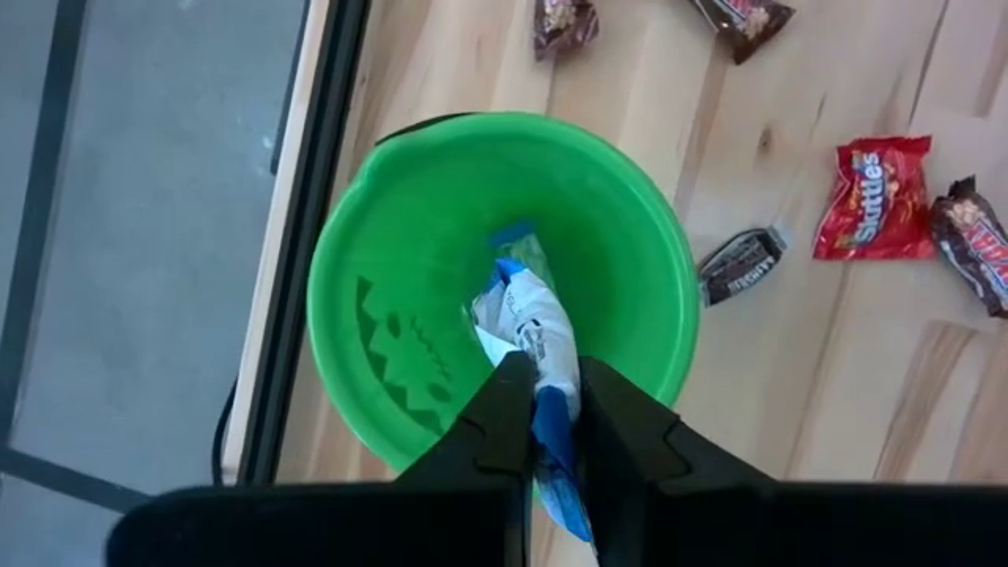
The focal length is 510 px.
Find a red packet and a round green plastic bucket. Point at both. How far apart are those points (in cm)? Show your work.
Red packet: pixel (876, 221), depth ≈ 31.3 cm
Round green plastic bucket: pixel (470, 174), depth ≈ 26.2 cm
Offset across the image ≈ 24.8 cm
Depth offset = 31.3 − 26.2 = 5.1 cm
Distance = √(offset across the image² + depth offset²) = √(24.8² + 5.1²) = 25.3 cm
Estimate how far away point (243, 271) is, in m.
1.23
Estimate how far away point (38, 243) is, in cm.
129.2
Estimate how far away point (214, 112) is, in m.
1.21
